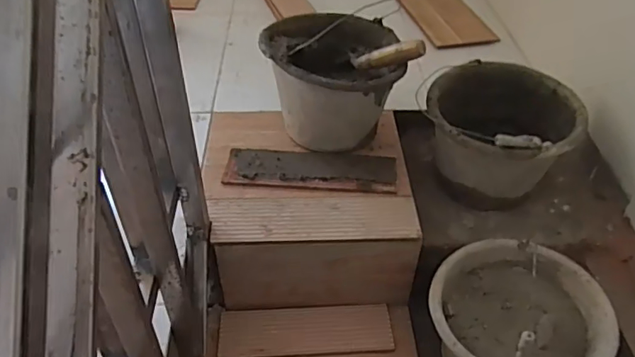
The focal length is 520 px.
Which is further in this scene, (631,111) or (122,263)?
(631,111)

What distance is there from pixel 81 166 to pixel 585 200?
0.994 m

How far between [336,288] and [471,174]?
0.336 meters

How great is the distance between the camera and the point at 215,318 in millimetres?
1008

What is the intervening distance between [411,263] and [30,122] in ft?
2.475

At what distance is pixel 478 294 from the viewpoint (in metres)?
0.930

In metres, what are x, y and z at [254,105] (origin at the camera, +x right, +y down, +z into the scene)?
(-0.147, -0.170, 1.207)

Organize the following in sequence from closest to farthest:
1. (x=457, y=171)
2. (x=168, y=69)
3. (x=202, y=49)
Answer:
(x=168, y=69) → (x=457, y=171) → (x=202, y=49)

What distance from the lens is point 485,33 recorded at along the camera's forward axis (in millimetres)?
1466

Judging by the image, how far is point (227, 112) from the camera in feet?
3.906

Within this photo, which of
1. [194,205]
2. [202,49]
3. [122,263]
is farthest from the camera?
[202,49]

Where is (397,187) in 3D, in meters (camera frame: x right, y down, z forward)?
(0.153, 0.017, 0.991)

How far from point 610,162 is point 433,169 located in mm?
344

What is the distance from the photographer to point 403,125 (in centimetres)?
123.0

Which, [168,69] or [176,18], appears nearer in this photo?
[168,69]

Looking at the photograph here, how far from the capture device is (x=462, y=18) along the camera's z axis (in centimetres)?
153.3

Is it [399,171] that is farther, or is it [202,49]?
[202,49]

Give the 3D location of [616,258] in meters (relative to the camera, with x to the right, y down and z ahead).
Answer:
(0.570, 0.153, 0.974)

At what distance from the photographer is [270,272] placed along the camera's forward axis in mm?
978

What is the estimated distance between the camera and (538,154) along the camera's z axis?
87.5 centimetres

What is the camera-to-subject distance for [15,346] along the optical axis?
0.282 meters

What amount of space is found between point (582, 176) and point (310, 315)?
63.3 centimetres

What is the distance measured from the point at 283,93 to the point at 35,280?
77.5 centimetres
